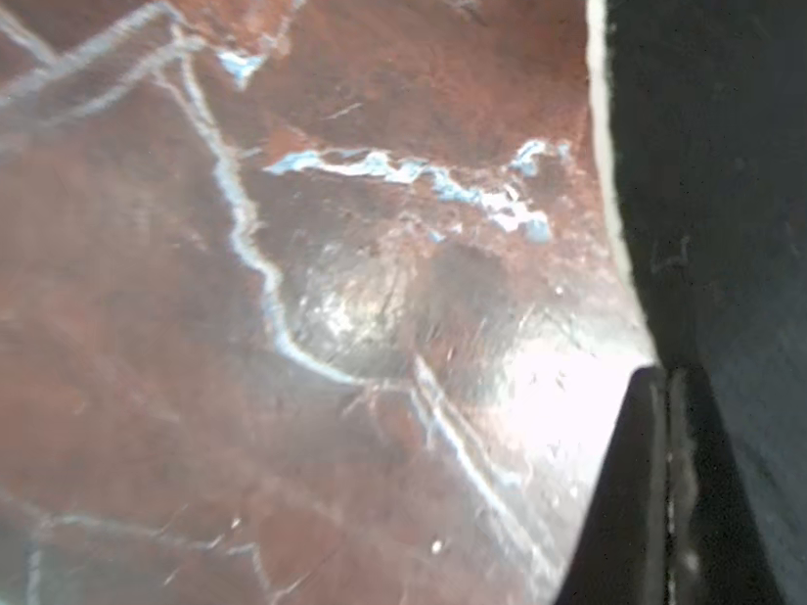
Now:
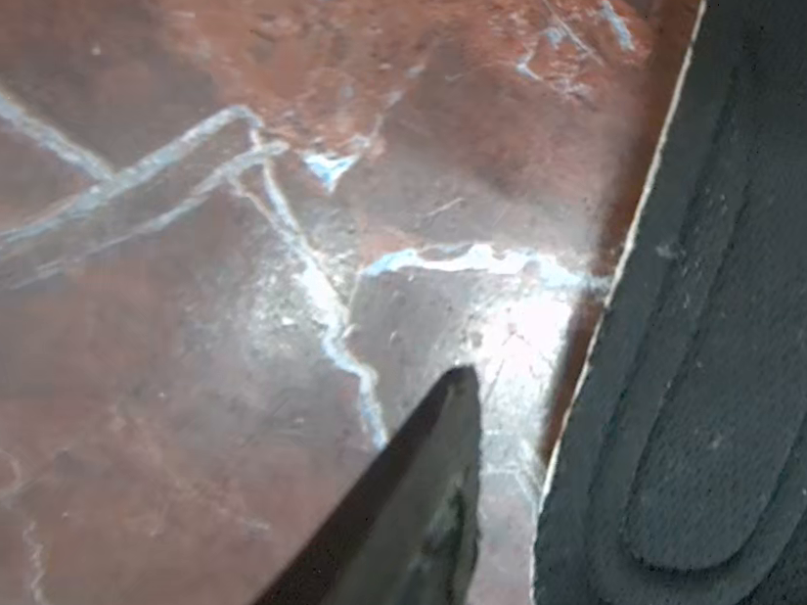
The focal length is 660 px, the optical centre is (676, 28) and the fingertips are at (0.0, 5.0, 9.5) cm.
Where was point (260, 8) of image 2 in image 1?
out of view
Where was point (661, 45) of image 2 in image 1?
out of view
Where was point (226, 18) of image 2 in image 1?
out of view
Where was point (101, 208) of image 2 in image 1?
[44, 89]
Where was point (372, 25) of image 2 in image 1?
out of view
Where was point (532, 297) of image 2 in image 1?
[427, 208]
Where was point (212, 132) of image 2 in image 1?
[140, 25]
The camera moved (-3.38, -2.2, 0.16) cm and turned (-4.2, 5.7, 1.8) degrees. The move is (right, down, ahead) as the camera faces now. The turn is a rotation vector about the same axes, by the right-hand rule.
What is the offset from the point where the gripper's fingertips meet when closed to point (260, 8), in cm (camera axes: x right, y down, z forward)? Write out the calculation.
Same point in image 1: out of view, so can't triangulate
Estimated depth ≈ 10.6 cm
Right of the camera = (x − centre x) × depth / focal length = (260 − 676) × 10.6 / 660 = -6.7 cm
Down from the camera = (y − centre y) × depth / focal length = (8 − 28) × 10.6 / 660 = -0.3 cm
From the fingertips = (right, down, depth) − fingertips = (-6.7, -0.3, 10.6) − (0.0, 5.0, 9.5) = (-6.7, -5.3, 1.1) cm
If I closed now, would that point be between the fingertips? no
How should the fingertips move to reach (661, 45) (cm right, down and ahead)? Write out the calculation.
Same point in image 1: out of view, so can't triangulate
Estimated depth ≈ 11.7 cm
Right of the camera = (x − centre x) × depth / focal length = (661 − 676) × 11.7 / 660 = -0.3 cm
Down from the camera = (y − centre y) × depth / focal length = (45 − 28) × 11.7 / 660 = 0.3 cm
From the fingertips = (right, down, depth) − fingertips = (-0.3, 0.3, 11.7) − (0.0, 5.0, 9.5) = (-0.3, -4.7, 2.2) cm
If I closed now, would that point be between the fingertips? no
